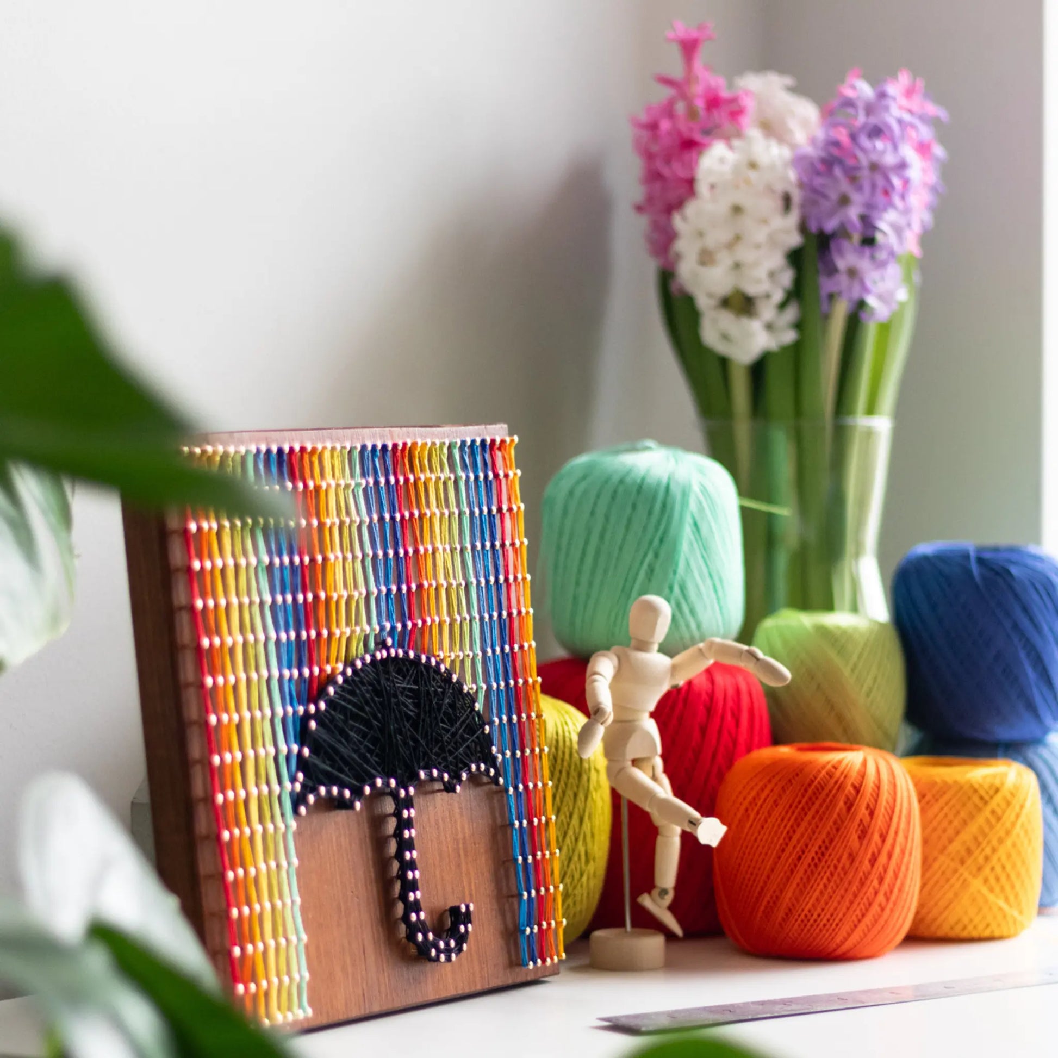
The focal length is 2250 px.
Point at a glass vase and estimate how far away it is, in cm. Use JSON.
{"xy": [808, 511], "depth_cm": 99.9}
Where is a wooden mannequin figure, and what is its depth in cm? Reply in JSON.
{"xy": [641, 739], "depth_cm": 83.9}
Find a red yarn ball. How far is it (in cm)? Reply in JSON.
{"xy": [693, 777], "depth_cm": 88.9}
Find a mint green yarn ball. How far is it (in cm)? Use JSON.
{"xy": [642, 545], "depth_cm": 87.8}
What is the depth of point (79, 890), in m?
0.47
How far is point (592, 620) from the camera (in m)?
0.89
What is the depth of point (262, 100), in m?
0.91
